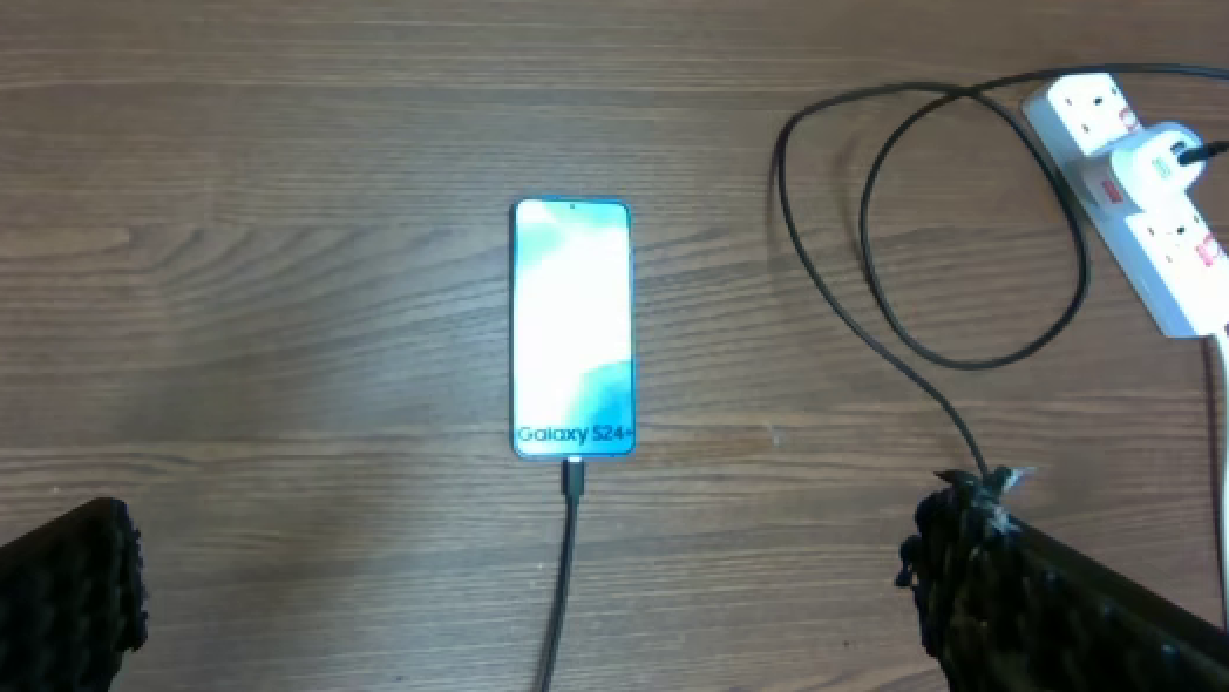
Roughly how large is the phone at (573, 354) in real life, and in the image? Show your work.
True size ≈ 15.7 cm
Edges: (573, 200), (573, 456)
Apparent size = 456 - 200 = 256 px
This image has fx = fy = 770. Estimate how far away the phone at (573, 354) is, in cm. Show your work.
Distance from the camera = focal length * true size / apparent size = 770 * 15.7 / 256 = 47.2 cm
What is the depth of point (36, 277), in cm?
42.9
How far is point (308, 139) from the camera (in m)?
0.47
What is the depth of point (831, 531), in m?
0.48
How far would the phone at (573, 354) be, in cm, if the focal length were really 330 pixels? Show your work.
Distance from the camera = focal length * true size / apparent size = 330 * 15.7 / 256 = 20.2 cm
